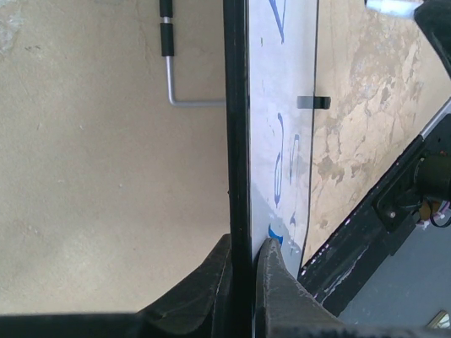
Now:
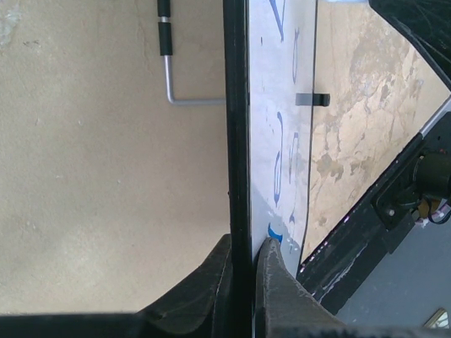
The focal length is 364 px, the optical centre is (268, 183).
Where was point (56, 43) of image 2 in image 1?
[57, 48]
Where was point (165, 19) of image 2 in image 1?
[167, 20]
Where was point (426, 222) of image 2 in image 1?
[427, 224]
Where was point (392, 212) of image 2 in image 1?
[393, 214]
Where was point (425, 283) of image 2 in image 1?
[426, 285]
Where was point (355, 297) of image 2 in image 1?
[357, 299]
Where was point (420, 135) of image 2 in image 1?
[420, 137]
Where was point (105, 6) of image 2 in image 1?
[106, 10]
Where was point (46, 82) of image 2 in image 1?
[47, 86]
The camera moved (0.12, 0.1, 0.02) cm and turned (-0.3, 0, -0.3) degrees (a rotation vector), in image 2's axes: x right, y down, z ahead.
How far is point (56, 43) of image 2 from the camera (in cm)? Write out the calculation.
Same point in image 1: (57, 48)
Lens distortion: small
Without the rotation = (57, 48) rotated by (0.3, 0, 0.3) degrees = (57, 45)
Parallax in y = 45 - 43 = 2 px, too small to triangulate
Depth ≈ 26.2 cm
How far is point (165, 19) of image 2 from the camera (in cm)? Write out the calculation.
Same point in image 1: (167, 20)
Lens distortion: small
Without the rotation = (167, 20) rotated by (0.3, 0, 0.3) degrees = (168, 17)
Parallax in x = 168 - 165 = 3 px, too small to triangulate
Depth ≈ 29.7 cm
